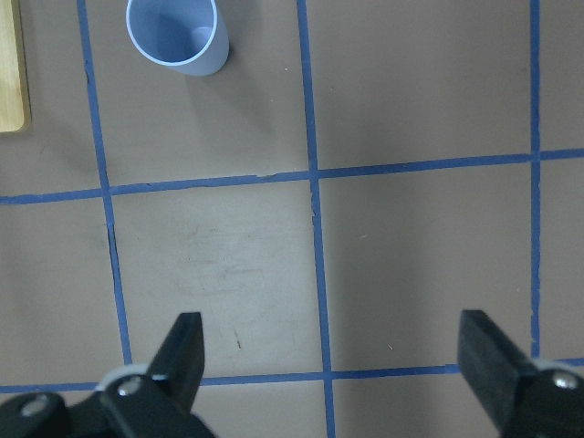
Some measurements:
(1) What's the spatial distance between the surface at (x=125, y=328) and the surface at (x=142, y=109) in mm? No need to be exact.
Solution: Roughly 258 mm.
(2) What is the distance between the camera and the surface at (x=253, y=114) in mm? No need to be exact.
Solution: Roughly 469 mm.
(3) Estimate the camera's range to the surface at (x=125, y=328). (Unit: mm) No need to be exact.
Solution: Roughly 510 mm.
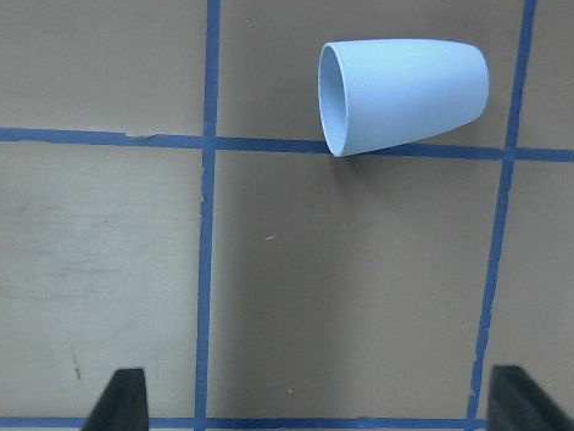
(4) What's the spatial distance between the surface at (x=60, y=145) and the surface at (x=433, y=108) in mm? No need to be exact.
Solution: Roughly 275 mm.
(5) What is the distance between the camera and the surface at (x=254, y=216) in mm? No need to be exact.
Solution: Roughly 455 mm.
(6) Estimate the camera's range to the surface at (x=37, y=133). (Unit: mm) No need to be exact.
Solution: Roughly 431 mm.
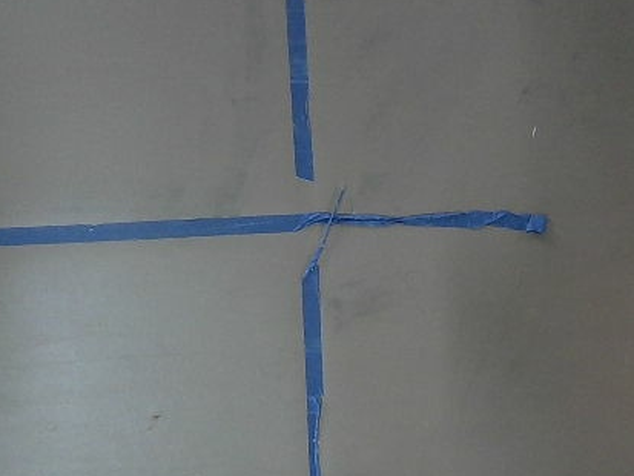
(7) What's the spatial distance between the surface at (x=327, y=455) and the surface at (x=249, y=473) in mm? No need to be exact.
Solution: Roughly 47 mm.
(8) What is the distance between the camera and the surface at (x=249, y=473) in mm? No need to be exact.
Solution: Roughly 412 mm.
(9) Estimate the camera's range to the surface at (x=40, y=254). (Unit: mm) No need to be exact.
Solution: Roughly 398 mm.
